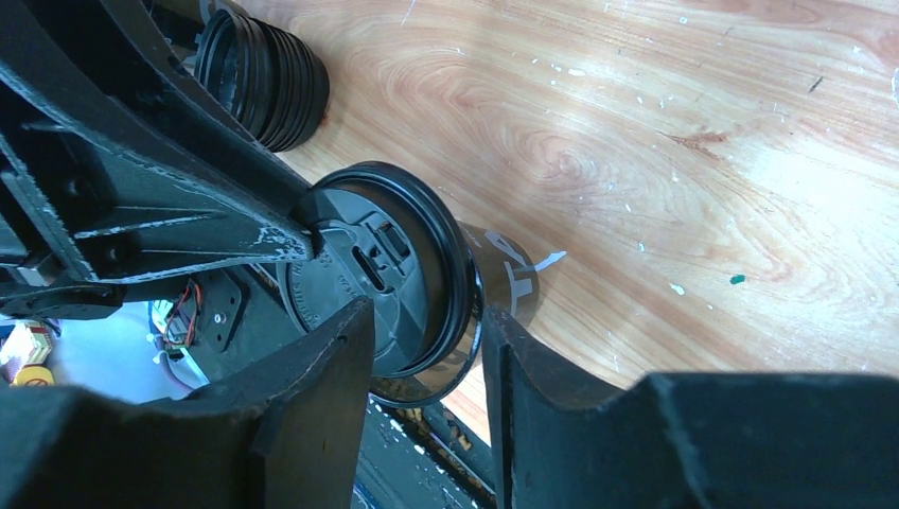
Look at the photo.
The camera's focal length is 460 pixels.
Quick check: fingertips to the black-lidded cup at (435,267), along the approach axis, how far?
1.9 cm
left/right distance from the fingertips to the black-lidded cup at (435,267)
right 0.2 cm
